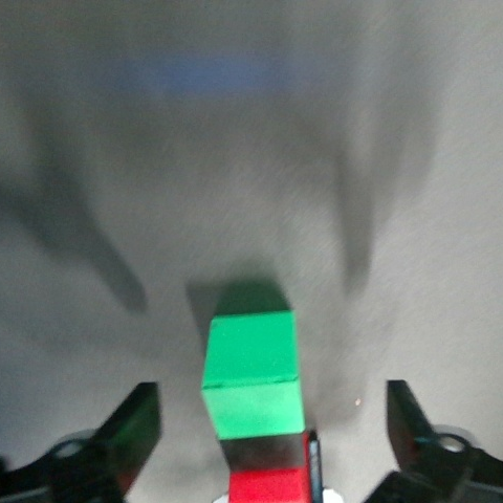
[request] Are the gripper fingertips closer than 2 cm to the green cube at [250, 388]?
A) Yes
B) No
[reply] B
